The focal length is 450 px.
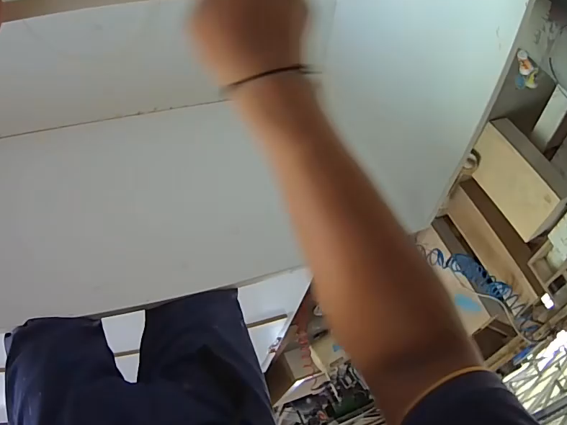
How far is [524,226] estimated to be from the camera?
1707mm

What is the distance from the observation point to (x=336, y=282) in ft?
0.94

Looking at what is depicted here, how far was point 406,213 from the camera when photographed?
86.8cm

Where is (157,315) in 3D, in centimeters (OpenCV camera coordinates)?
(-18.6, 16.3, 65.3)

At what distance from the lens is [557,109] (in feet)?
5.50

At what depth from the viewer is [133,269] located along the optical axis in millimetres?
666

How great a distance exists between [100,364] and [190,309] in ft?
0.52

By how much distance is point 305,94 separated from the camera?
276 mm

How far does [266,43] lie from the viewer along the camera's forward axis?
0.27m

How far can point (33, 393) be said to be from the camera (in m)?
0.47

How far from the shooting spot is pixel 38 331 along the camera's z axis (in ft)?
1.79

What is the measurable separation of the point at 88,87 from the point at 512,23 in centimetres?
81.2

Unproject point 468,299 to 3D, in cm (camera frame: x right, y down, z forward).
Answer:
(87.6, 43.4, 194.8)

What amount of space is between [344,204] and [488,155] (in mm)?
1765

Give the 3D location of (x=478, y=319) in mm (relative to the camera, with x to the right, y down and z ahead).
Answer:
(971, 556, 2022)
